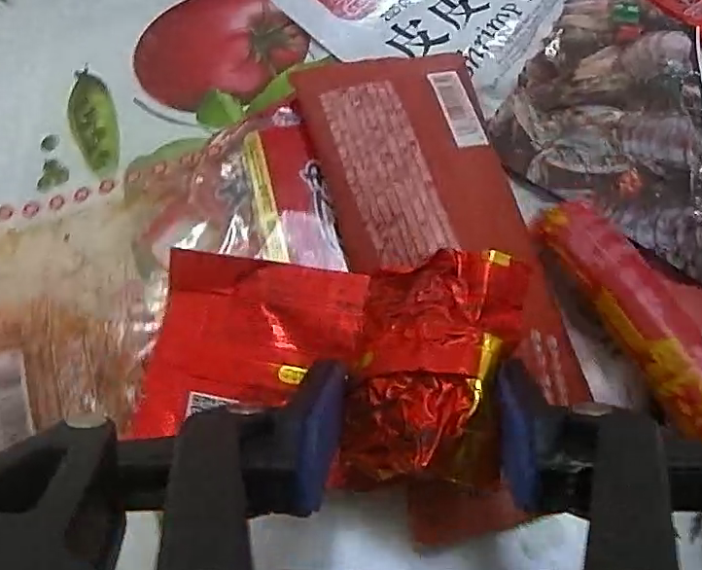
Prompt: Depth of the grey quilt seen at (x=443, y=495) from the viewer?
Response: Can't see any grey quilt

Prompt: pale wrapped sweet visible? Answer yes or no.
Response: No

